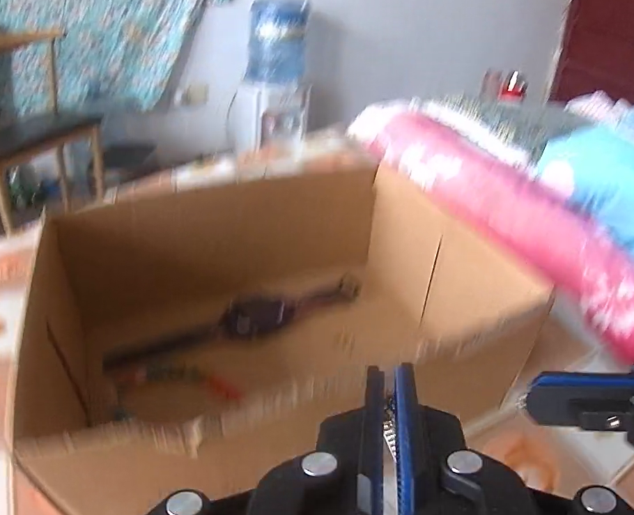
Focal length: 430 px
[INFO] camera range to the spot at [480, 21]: 2.11 m.
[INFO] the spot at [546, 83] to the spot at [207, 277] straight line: 3.07 m.
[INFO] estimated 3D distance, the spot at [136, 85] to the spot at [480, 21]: 1.89 m.
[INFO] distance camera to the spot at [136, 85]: 1.60 m.
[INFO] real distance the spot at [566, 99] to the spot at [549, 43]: 0.42 m.
